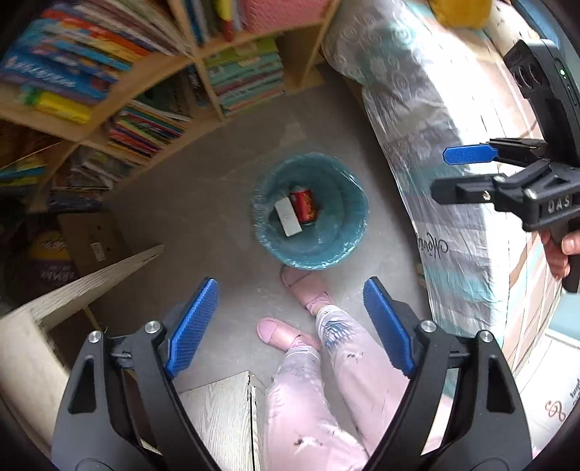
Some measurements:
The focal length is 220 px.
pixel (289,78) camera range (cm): 65
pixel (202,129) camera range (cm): 64
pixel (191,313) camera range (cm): 9
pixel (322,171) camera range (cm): 52
